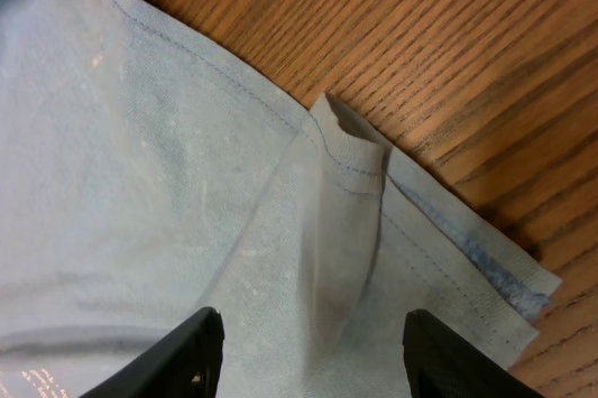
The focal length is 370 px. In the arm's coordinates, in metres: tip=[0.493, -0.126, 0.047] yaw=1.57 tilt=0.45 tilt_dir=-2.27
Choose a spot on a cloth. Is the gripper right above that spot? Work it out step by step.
Cloth: at (166, 195)
Where the gripper would land: (352, 273)
Offset right in the picture: about -0.095 m
Offset up in the picture: about 0.022 m
Picture right, in the arm's axes = (cos(yaw), sin(yaw)) = (cos(1.57), sin(1.57)) = (0.001, 1.000)
Picture up, in the arm's axes = (-sin(yaw), cos(yaw)) = (-1.000, 0.001)
Move = offset right * picture right + offset up * picture up = -0.095 * (0.001, 1.000) + 0.022 * (-1.000, 0.001) = (-0.022, -0.095) m
Goal = tip + move = (0.493, -0.126) + (-0.022, -0.095) = (0.471, -0.221) m
Length of the move = sqrt((-0.022)^2 + (-0.095)^2) = 0.098 m
Lined up (within 0.02 m)? 0.098 >= 0.02, so no
